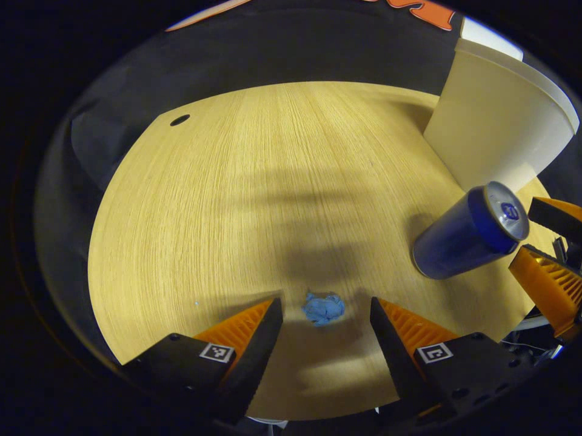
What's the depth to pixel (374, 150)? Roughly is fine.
I'd estimate 229 millimetres.

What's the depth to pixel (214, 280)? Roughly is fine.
I'd estimate 163 millimetres.

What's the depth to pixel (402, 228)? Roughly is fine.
I'd estimate 173 millimetres.

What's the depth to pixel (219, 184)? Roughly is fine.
I'd estimate 217 millimetres.

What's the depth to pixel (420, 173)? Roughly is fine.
I'd estimate 207 millimetres.

